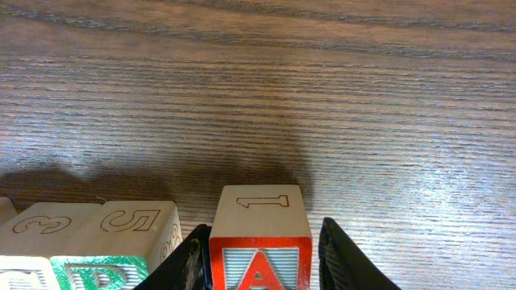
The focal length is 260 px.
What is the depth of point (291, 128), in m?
0.10
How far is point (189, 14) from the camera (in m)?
0.08
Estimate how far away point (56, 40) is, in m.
0.09
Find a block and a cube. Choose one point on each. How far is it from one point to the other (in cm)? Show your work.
Block: pixel (260, 237), depth ≈ 7.6 cm
Cube: pixel (35, 234), depth ≈ 9.0 cm
Difference across the image ≈ 7.8 cm
Depth difference = 9.0 − 7.6 = 1.4 cm
Distance = √(difference across the image² + depth difference²) = √(7.8² + 1.4²) = 7.9 cm
